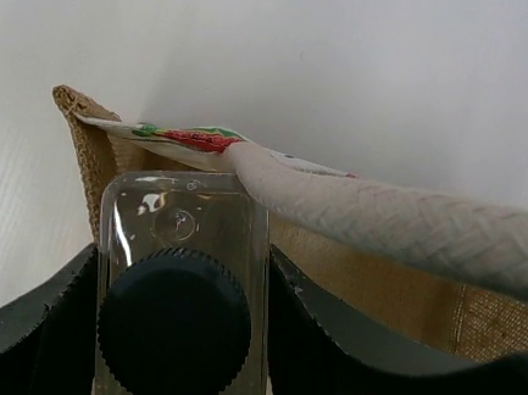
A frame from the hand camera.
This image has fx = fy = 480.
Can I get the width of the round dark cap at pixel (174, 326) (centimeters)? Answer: Approx. 3.2 cm
